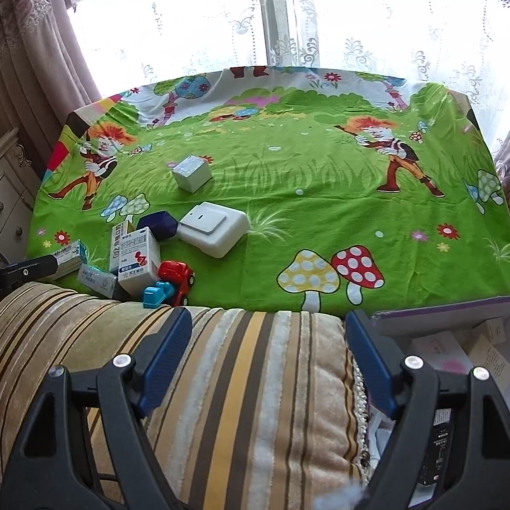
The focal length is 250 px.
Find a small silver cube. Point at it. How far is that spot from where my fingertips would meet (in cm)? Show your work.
Where the fingertips would meet: at (271, 311), depth ≈ 12.9 cm
Small silver cube: at (191, 174), depth ≈ 34.0 cm
Forward = object depth - fingertip depth = 34.0 - 12.9 = 21.1 cm
Right of the fingertips ≈ -11.1 cm
Down from the fingertips ≈ -13.3 cm
Distance = √(forward² + right² + down²) = √(21.1² + (-11.1)² + (-13.3)²) = 27.3 cm
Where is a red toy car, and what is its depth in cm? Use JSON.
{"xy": [179, 276], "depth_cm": 25.1}
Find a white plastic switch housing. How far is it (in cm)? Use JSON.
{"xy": [211, 229], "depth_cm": 28.0}
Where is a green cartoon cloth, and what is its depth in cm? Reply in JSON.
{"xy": [306, 183], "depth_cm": 35.1}
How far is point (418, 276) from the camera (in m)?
0.25
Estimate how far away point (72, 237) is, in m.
0.34
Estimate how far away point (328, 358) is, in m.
0.17
